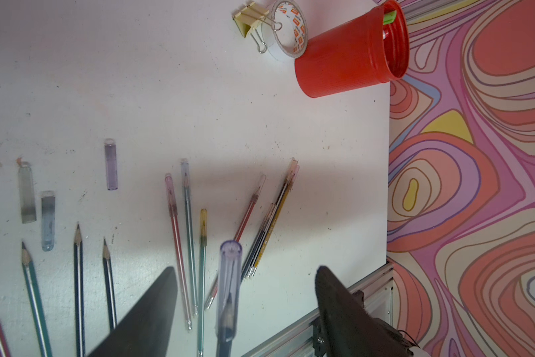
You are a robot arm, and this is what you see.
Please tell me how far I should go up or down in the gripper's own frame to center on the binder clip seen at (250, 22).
Up 10.0 cm
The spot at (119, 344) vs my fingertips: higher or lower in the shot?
Lower
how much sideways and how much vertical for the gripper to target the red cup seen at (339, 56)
Right 15.0 cm, up 5.5 cm
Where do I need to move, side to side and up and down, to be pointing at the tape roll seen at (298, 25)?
Right 9.7 cm, up 9.8 cm
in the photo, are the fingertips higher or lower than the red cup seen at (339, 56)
Lower
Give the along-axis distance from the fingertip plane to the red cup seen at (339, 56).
Approximately 32.1 cm
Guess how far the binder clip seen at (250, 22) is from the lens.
Approximately 33.4 cm
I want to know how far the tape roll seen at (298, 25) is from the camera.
Approximately 41.1 cm
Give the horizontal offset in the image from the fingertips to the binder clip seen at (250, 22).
Right 0.7 cm
